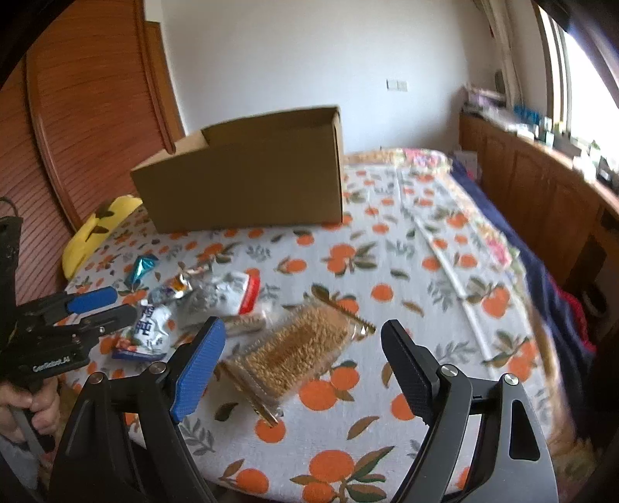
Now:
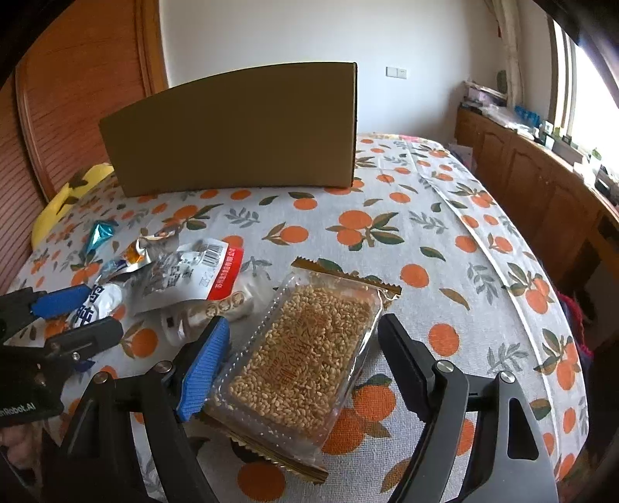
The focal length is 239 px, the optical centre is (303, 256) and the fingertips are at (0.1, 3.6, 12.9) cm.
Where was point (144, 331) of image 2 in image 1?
[191, 337]
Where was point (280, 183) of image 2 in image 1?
[285, 223]
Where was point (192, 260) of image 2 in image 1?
[225, 288]
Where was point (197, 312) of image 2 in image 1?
[227, 322]
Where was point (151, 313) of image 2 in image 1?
[196, 325]
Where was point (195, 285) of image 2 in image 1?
[229, 306]
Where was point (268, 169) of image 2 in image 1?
[275, 213]
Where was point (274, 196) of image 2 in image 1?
[281, 234]
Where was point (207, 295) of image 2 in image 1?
[237, 312]
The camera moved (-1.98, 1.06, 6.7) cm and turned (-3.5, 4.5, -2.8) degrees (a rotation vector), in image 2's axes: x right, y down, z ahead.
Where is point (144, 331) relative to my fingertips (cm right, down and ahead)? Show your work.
Match in image 1: (191, 337)
Lens distortion: too large to triangulate
Estimated depth ≈ 12.1 cm
Right of the camera ≈ -10.0 cm
Down from the camera ≈ 4.7 cm
From the fingertips = (right, down, depth) − fingertips = (-10.0, 4.7, 12.1) − (0.1, 3.6, 12.9) = (-10.1, 1.1, -0.8) cm
Between the fingers? no
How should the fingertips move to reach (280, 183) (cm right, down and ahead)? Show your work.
Match in image 1: (285, 223)
Lens distortion: too large to triangulate
Estimated depth ≈ 23.0 cm
Right of the camera ≈ -2.3 cm
Down from the camera ≈ -7.2 cm
From the fingertips = (right, down, depth) − fingertips = (-2.3, -7.2, 23.0) − (0.1, 3.6, 12.9) = (-2.4, -10.8, 10.1) cm
Between the fingers? no
